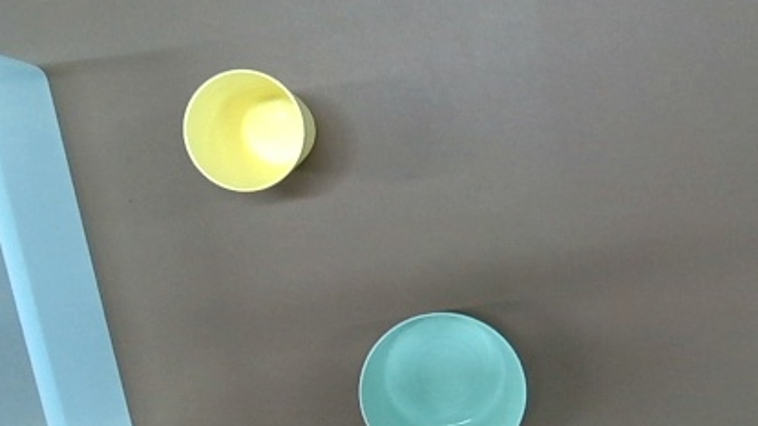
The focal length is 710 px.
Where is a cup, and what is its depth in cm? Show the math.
Pixel: (249, 130)
Edges: (200, 86), (288, 174)
Size in pixels = √((288 - 200)² + (174 - 86)²) = 124 px
Actual size ≈ 9.2 cm
Distance from the camera = focal length · actual size / size in pixels = 710 · 9.2 / 124 = 52.7 cm
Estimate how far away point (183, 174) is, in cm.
53.4
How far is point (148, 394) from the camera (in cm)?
55.8
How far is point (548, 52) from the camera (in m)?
0.519
